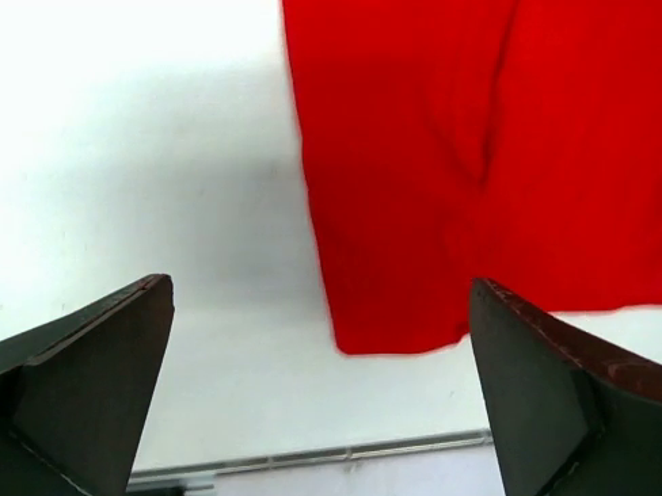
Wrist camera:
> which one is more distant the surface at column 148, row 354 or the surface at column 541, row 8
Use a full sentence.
Checking the surface at column 148, row 354 against the surface at column 541, row 8, the farther from the camera turns out to be the surface at column 541, row 8.
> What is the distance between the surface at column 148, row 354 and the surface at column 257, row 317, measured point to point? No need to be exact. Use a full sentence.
The direct distance between the surface at column 148, row 354 and the surface at column 257, row 317 works out to 174mm.
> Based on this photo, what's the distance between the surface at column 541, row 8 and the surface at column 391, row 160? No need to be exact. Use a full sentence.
As the crow flies, the surface at column 541, row 8 to the surface at column 391, row 160 is 99mm.
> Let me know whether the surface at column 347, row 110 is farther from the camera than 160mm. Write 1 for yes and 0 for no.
1
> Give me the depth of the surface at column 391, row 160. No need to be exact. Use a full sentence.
The estimated depth of the surface at column 391, row 160 from the camera is 269mm.
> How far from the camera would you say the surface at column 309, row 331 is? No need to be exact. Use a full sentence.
From the lens, the surface at column 309, row 331 is about 317mm away.
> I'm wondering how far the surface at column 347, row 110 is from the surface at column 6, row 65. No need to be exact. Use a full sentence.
distance from the surface at column 6, row 65 to the surface at column 347, row 110 is roughly 156mm
